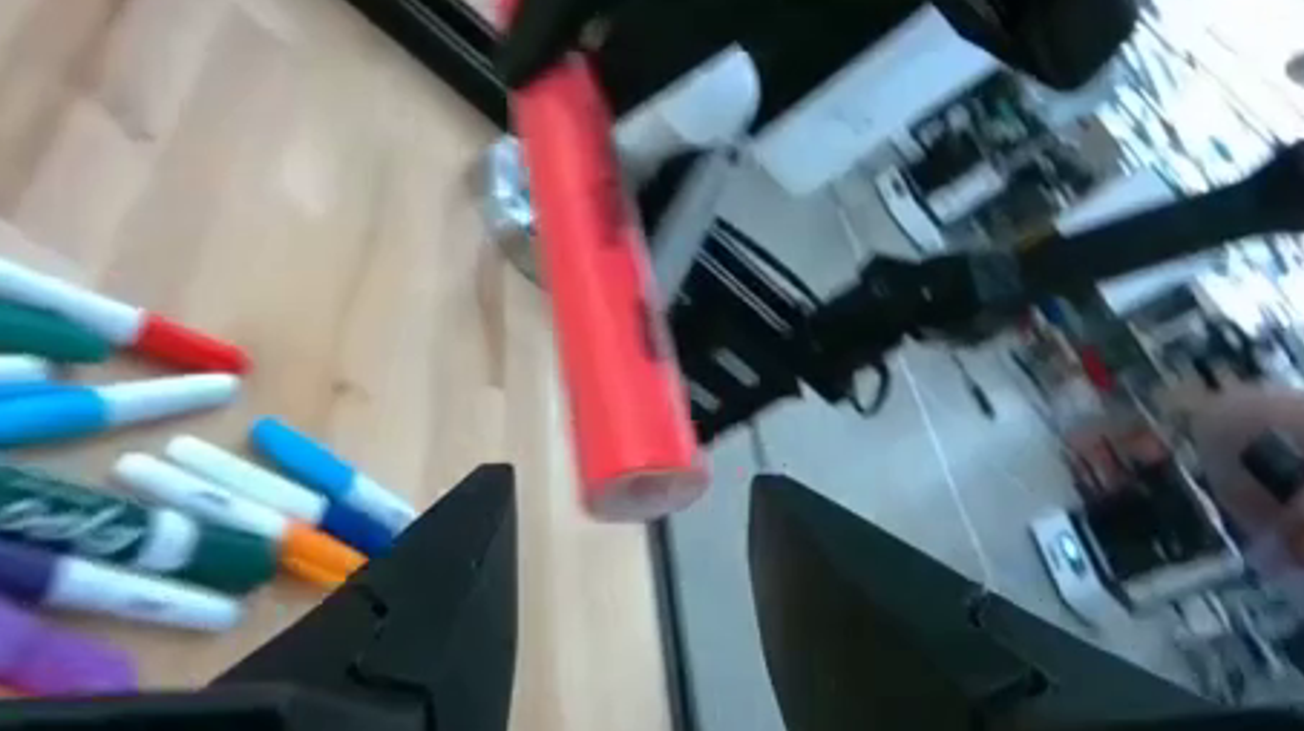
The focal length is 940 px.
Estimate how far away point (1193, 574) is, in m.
3.98
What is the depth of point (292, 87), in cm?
43.4
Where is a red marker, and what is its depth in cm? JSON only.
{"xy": [597, 280], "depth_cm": 14.5}
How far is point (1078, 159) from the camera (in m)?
4.80
